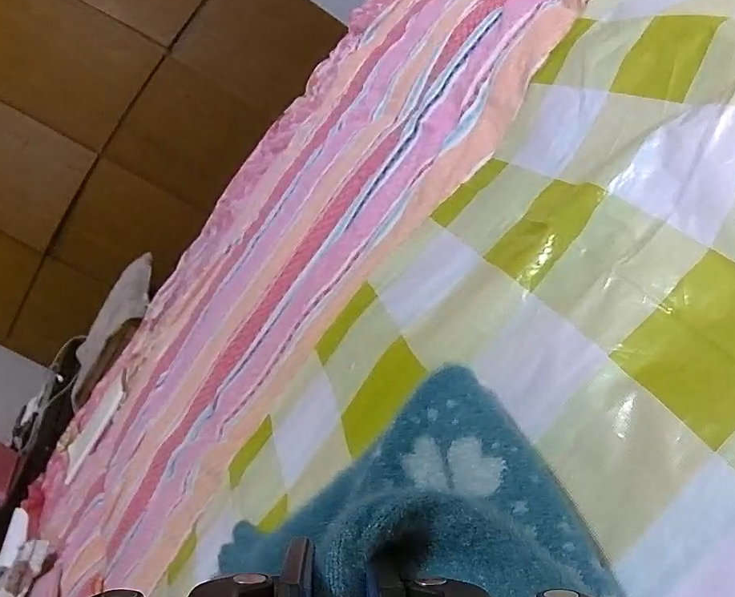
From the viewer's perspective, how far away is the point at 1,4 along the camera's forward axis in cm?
156.6

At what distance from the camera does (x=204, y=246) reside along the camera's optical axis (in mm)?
947

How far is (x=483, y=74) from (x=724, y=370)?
32.6 centimetres

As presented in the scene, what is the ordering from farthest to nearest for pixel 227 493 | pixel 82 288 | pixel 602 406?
pixel 82 288 > pixel 227 493 > pixel 602 406

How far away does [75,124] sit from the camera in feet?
5.944

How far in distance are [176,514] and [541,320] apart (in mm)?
372

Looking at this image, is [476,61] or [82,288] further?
[82,288]

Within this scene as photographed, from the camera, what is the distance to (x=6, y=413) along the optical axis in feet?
5.757

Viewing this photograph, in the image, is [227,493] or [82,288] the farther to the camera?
[82,288]

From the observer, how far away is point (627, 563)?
0.144m

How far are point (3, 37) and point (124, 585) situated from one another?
189.9 centimetres

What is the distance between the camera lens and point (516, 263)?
0.265 meters

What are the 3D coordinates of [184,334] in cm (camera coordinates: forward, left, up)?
(74.0, 23.2, -4.2)

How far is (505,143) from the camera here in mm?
346

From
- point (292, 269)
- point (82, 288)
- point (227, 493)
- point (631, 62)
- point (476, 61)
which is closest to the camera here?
point (631, 62)

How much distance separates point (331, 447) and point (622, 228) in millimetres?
179

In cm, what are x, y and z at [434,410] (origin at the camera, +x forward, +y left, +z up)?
(20.5, -2.3, -3.9)

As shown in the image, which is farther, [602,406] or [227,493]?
[227,493]

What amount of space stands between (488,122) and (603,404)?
0.248 metres

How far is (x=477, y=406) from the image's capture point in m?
0.196

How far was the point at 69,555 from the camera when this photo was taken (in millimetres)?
731

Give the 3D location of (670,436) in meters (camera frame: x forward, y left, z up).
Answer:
(0.158, -0.090, -0.037)

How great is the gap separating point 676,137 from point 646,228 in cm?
4.6
